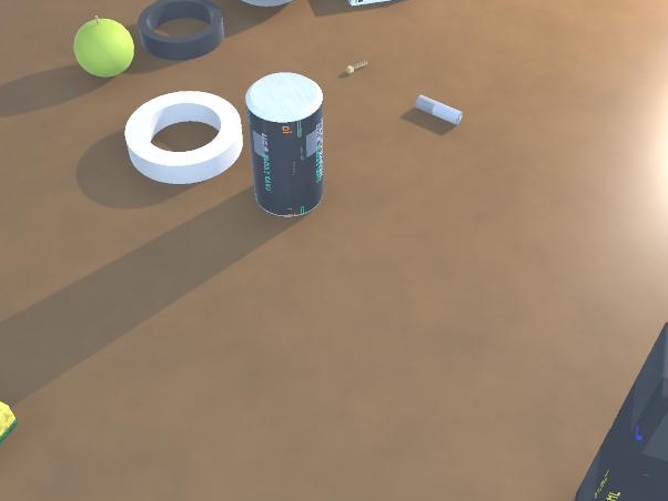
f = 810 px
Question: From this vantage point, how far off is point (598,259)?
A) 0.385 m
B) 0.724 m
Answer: B

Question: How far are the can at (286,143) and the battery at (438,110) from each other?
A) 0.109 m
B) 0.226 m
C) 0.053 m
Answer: B

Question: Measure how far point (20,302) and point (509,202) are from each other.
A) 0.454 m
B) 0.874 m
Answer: A

